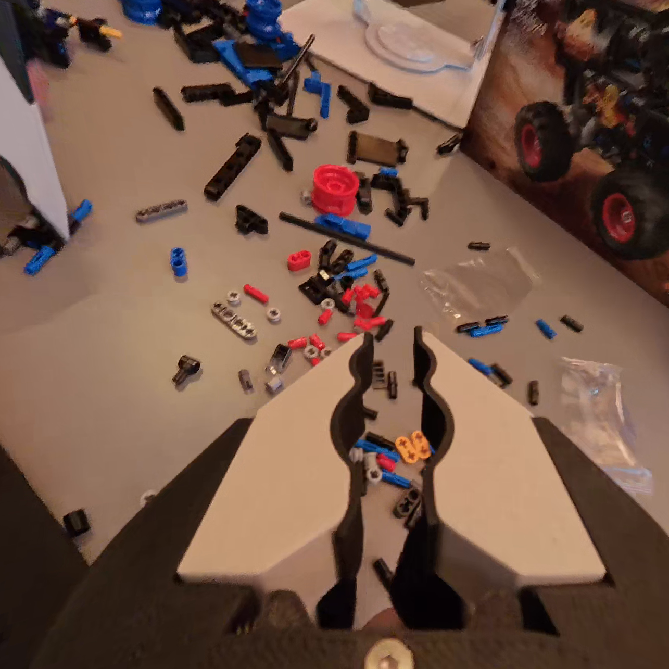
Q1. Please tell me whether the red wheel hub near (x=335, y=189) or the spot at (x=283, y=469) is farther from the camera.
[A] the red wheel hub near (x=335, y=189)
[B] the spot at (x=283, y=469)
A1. [A] the red wheel hub near (x=335, y=189)

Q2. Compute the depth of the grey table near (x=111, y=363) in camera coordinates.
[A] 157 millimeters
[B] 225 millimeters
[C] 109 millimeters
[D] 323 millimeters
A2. [B] 225 millimeters

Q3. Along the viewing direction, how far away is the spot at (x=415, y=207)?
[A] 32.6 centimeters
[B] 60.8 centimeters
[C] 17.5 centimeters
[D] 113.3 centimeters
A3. [A] 32.6 centimeters

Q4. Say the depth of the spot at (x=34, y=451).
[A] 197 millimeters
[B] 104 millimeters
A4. [A] 197 millimeters

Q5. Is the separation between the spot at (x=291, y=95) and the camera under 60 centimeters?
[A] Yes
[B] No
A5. [A] Yes

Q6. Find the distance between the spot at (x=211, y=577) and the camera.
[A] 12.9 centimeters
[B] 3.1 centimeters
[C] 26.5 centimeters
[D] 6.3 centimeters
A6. [D] 6.3 centimeters

